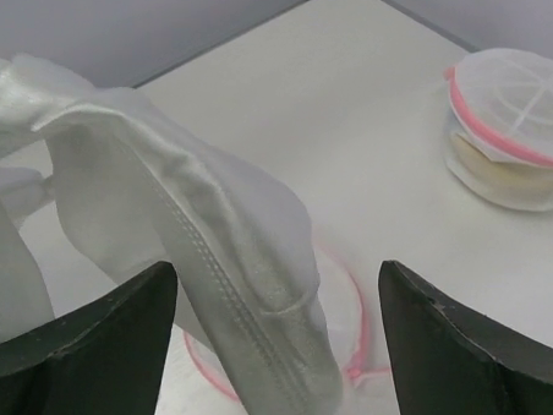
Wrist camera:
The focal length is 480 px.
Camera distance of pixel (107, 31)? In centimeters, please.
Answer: 66.5 centimeters
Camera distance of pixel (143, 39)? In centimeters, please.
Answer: 70.6 centimeters
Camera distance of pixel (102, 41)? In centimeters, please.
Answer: 67.0 centimeters
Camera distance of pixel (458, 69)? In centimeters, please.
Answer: 45.6 centimeters
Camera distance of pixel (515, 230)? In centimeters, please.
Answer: 45.6 centimeters
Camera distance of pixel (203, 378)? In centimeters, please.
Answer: 41.0 centimeters
